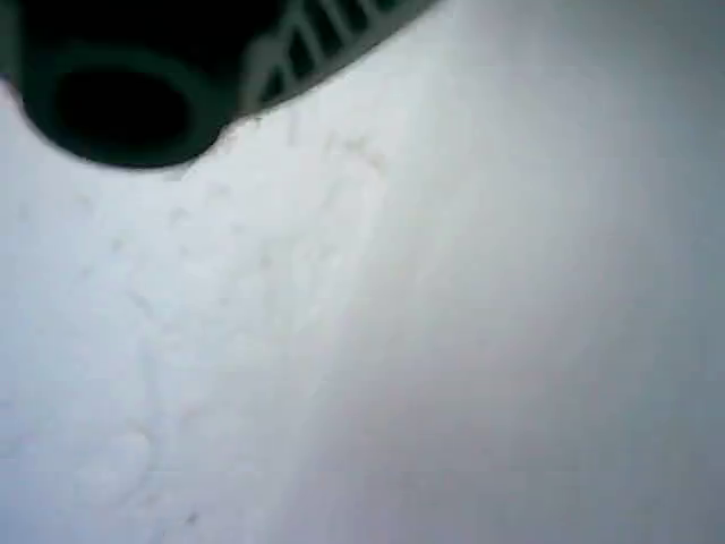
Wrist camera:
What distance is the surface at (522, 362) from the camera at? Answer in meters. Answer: Around 0.270 m.
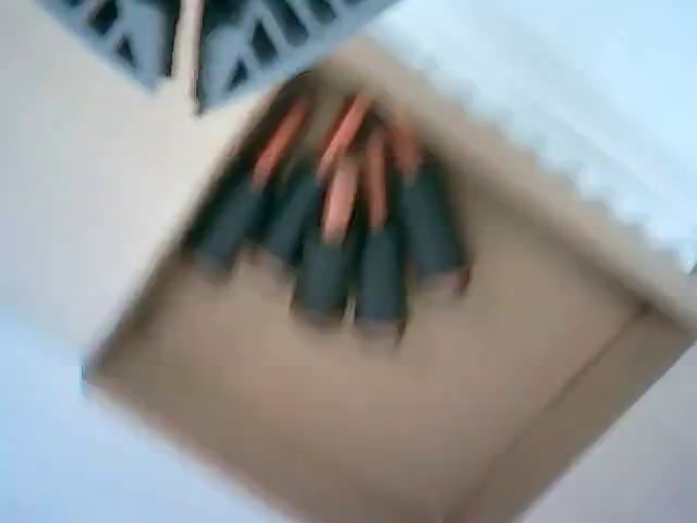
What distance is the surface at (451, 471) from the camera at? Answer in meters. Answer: Around 0.336 m.
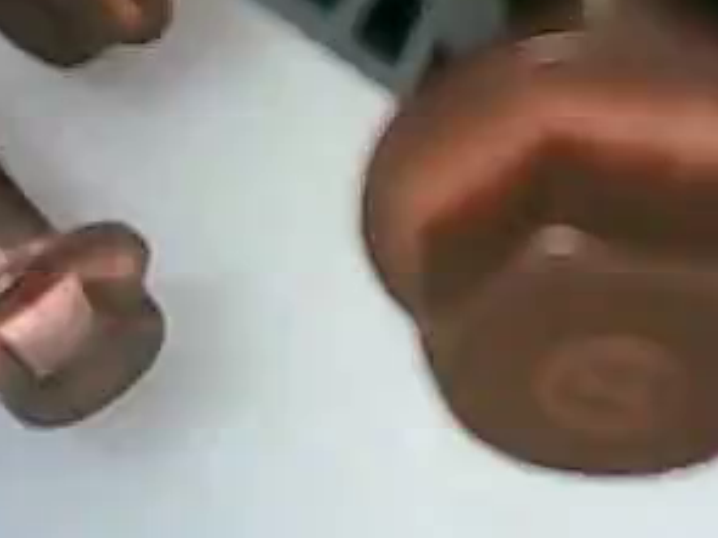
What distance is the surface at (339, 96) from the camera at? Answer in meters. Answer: Around 0.227 m.
